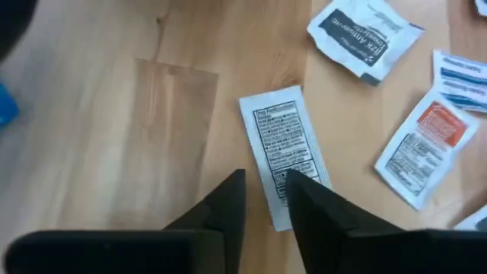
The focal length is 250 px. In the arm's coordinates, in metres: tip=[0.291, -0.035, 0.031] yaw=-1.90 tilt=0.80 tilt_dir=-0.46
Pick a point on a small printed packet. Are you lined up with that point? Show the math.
Small printed packet: pixel (460, 72)
Where the gripper would land if lowered vertically: (266, 183)
Gap right in the image ~ 0.114 m
Gap up in the image ~ 0.065 m
Image right, in the arm's axes = (cos(yaw), sin(yaw)) = (cos(-1.90), sin(-1.90)) = (-0.323, -0.946)
Image up, in the arm's axes = (-sin(yaw), cos(yaw)) = (0.946, -0.323)
Move = gap right * image right + gap up * image up = 0.114 * (-0.323, -0.946) + 0.065 * (0.946, -0.323) = (0.025, -0.129) m
Target = tip + move = (0.291, -0.035) + (0.025, -0.129) = (0.316, -0.164) m
Length of the move = sqrt(0.025**2 + (-0.129)**2) = 0.131 m
Lined up (within 0.02 m)? 0.131 >= 0.02, so no
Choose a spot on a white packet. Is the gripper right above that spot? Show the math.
White packet: pixel (275, 113)
Where the gripper would land if lowered vertically: (266, 183)
Gap right in the image ~ 0.004 m
Gap up in the image ~ 0.033 m
Image right, in the arm's axes = (cos(yaw), sin(yaw)) = (cos(-1.90), sin(-1.90)) = (-0.323, -0.946)
Image up, in the arm's axes = (-sin(yaw), cos(yaw)) = (0.946, -0.323)
Move = gap right * image right + gap up * image up = 0.004 * (-0.323, -0.946) + 0.033 * (0.946, -0.323) = (0.030, -0.014) m
Target = tip + move = (0.291, -0.035) + (0.030, -0.014) = (0.321, -0.049) m
Length of the move = sqrt(0.030**2 + (-0.014)**2) = 0.033 m
Lined up (within 0.02 m)? 0.033 >= 0.02, so no
